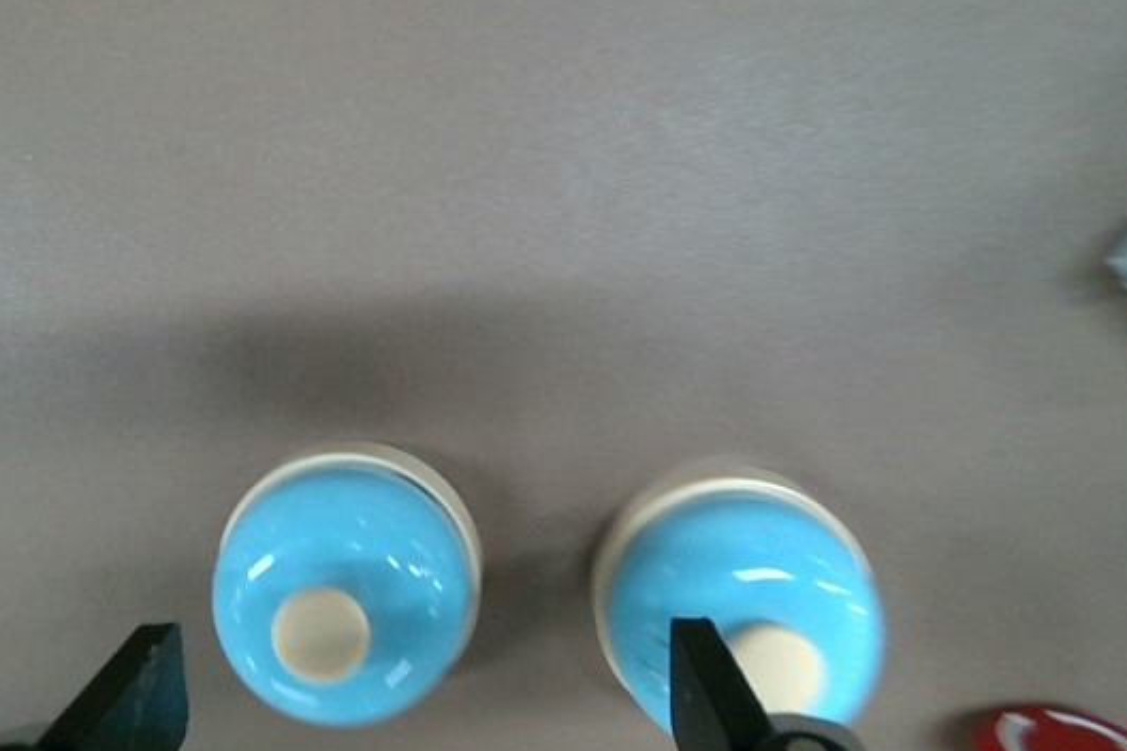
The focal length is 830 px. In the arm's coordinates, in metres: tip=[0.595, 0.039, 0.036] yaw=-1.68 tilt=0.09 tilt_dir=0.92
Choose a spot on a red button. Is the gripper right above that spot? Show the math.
Red button: pixel (1066, 747)
Spot straight below the gripper: (433, 614)
Gap right in the picture ≈ 0.142 m
Gap up in the picture ≈ -0.037 m
Picture right, in the arm's axes = (cos(yaw), sin(yaw)) = (cos(-1.68), sin(-1.68)) = (-0.109, -0.994)
Picture up, in the arm's axes = (-sin(yaw), cos(yaw)) = (0.994, -0.109)
Move = gap right × picture right + gap up × picture up = 0.142 × (-0.109, -0.994) + (-0.037) × (0.994, -0.109) = (-0.052, -0.137) m
New position = tip + move = (0.595, 0.039) + (-0.052, -0.137) = (0.543, -0.098) m
Length of the move = √((-0.052)² + (-0.137)²) = 0.147 m
Lined up (within 0.02 m)? 0.147 ≥ 0.02, so no
